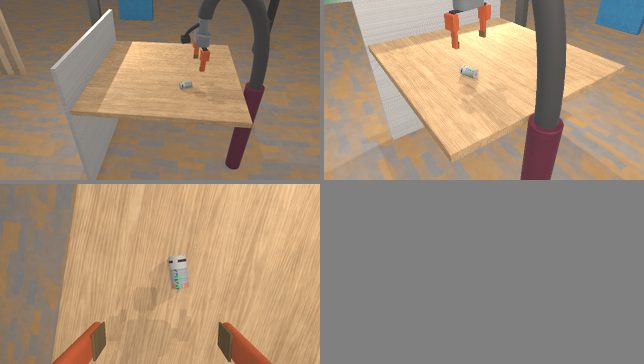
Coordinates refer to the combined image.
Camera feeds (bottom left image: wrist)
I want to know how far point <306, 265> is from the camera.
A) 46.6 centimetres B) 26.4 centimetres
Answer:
B
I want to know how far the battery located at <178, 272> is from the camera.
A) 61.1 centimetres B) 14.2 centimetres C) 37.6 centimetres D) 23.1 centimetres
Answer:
D
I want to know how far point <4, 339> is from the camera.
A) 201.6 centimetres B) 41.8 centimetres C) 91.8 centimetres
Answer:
C
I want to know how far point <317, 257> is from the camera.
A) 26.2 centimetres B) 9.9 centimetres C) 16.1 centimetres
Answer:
A
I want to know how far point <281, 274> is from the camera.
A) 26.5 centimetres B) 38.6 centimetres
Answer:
A
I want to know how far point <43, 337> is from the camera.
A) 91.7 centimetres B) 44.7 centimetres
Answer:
A
